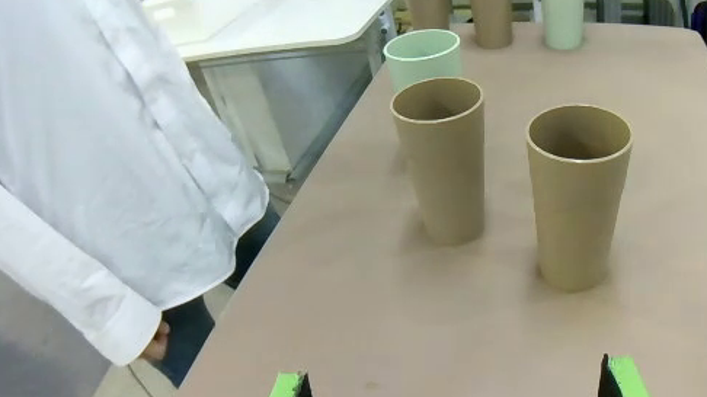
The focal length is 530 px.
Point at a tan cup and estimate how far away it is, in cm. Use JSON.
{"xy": [578, 143], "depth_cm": 45.3}
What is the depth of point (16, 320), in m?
1.940
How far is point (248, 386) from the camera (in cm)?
46.6
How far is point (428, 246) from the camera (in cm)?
57.0
